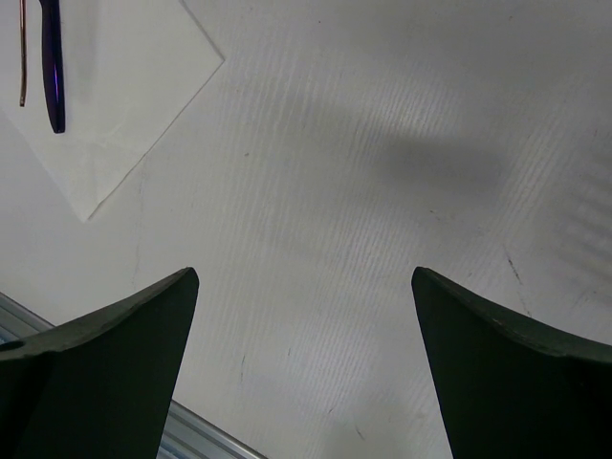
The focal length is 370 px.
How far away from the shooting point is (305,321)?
11.09 inches

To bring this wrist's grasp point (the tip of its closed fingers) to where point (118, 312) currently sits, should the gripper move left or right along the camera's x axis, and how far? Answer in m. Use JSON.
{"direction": "left", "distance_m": 0.048}

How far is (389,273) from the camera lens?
24.6 cm

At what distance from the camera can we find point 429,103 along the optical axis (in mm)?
209

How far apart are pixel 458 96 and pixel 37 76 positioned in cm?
33.5

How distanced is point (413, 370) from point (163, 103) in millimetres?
264

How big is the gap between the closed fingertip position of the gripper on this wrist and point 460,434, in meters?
0.074

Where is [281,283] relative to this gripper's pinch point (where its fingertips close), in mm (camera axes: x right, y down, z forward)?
(-18, 19, 131)

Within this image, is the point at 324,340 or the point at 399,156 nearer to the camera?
the point at 399,156

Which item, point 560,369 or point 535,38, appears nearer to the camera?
point 560,369

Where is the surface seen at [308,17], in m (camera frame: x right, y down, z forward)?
(0.001, -0.129, 0.221)

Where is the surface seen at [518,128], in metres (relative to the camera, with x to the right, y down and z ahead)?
(0.112, -0.056, 0.196)

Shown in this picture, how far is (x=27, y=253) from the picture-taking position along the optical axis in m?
0.389

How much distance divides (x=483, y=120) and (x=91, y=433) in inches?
8.44

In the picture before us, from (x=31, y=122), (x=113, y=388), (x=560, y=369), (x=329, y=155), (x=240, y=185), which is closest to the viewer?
(x=560, y=369)

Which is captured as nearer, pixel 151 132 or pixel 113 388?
pixel 113 388

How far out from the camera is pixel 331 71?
22.4 cm

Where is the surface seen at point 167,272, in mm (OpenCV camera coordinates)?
(-120, 32, 321)

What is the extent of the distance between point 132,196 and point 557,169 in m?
0.303

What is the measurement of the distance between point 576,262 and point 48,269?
17.88 inches

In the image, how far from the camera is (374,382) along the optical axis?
0.899 feet

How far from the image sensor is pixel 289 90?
9.35 inches

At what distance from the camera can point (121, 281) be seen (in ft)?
1.137

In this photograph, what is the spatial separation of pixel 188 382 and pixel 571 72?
0.368 meters

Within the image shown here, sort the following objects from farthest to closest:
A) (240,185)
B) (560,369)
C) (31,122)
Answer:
1. (31,122)
2. (240,185)
3. (560,369)

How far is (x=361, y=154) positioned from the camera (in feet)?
0.758

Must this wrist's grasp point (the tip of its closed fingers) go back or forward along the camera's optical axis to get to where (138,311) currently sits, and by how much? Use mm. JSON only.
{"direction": "back", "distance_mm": 50}
